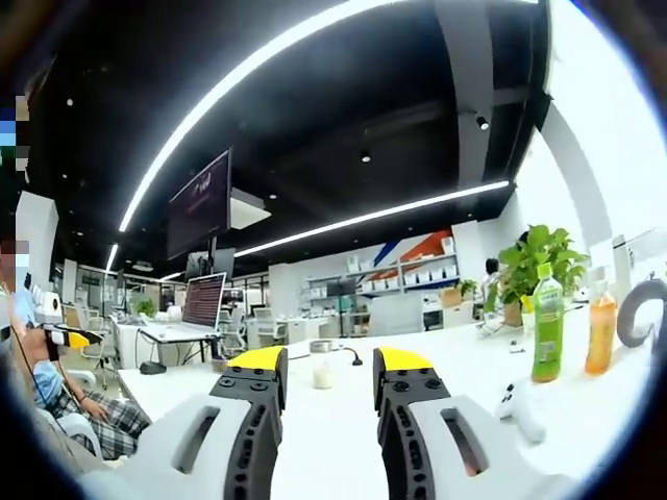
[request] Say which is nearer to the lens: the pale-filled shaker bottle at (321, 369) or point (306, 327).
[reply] pale-filled shaker bottle at (321, 369)
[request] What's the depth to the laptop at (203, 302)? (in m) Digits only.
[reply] 0.81
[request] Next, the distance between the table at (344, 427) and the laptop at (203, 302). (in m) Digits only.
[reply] 0.79
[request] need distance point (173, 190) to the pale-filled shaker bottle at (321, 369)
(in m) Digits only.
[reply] 3.71
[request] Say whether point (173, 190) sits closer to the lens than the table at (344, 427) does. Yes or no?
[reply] No
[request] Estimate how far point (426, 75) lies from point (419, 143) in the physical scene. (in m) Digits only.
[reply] 1.13
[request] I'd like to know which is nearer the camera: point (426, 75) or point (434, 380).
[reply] point (434, 380)
